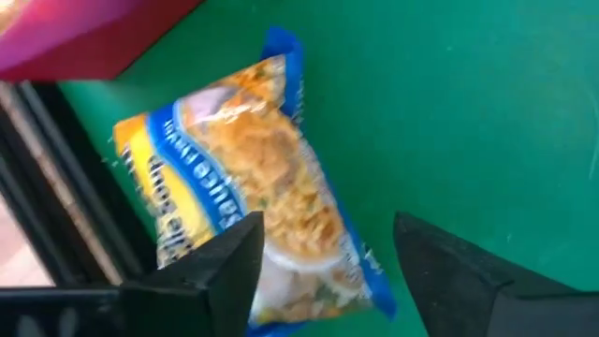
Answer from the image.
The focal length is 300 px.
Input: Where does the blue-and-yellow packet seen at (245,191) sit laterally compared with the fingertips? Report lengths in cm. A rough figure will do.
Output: left: 3 cm
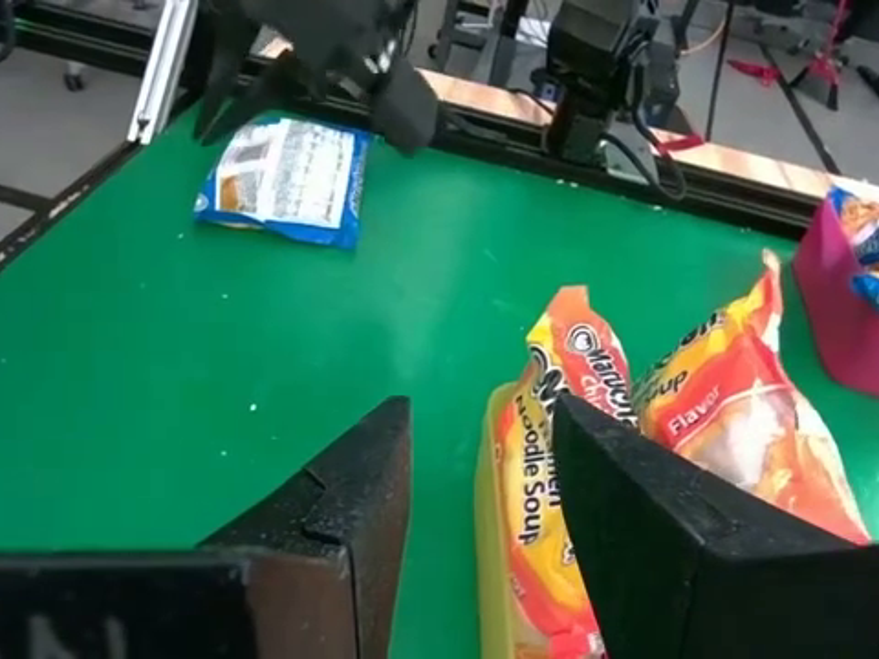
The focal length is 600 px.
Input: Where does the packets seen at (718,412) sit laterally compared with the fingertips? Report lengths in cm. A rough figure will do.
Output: right: 8 cm
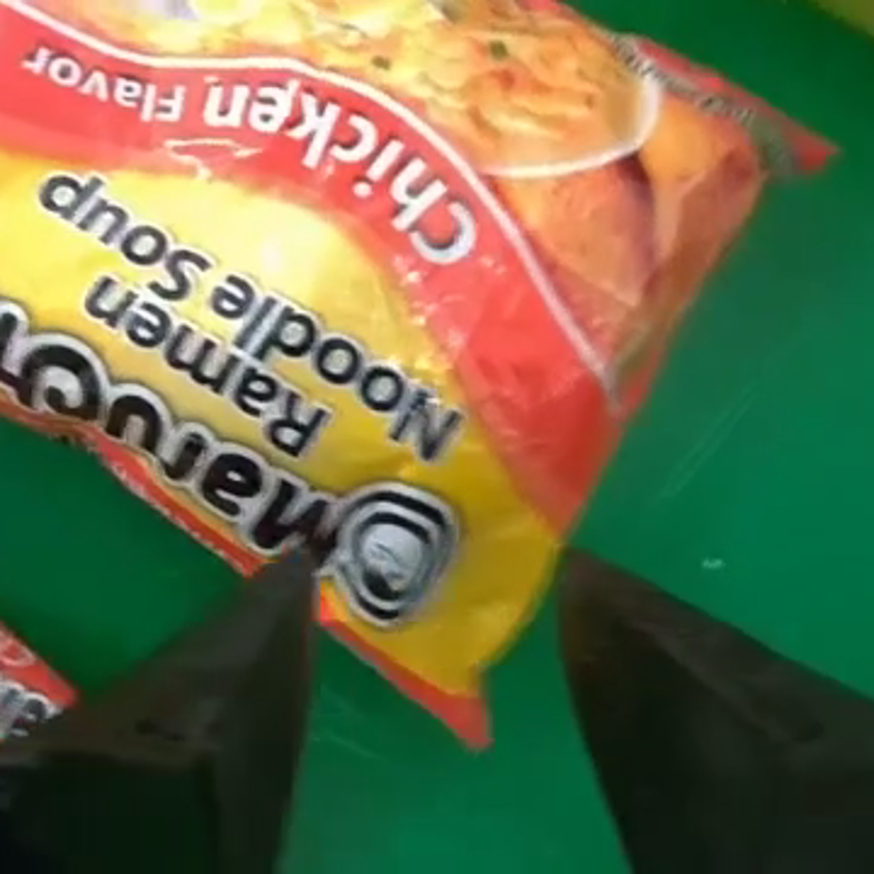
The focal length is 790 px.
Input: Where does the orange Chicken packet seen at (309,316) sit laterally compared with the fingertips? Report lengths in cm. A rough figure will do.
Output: left: 2 cm
